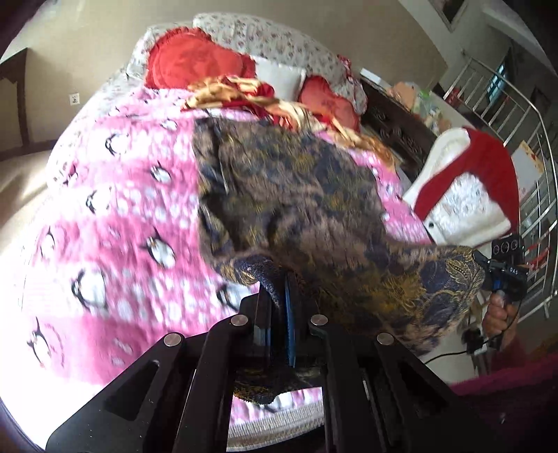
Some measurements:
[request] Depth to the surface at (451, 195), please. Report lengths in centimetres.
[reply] 63.3 centimetres
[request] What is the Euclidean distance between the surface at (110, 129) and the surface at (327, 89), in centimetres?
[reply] 108.3 centimetres
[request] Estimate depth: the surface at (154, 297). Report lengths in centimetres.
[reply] 21.0 centimetres
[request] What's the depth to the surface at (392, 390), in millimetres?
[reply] 43 millimetres
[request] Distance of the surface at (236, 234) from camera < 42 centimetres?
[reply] Yes
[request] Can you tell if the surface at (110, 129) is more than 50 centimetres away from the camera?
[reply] No
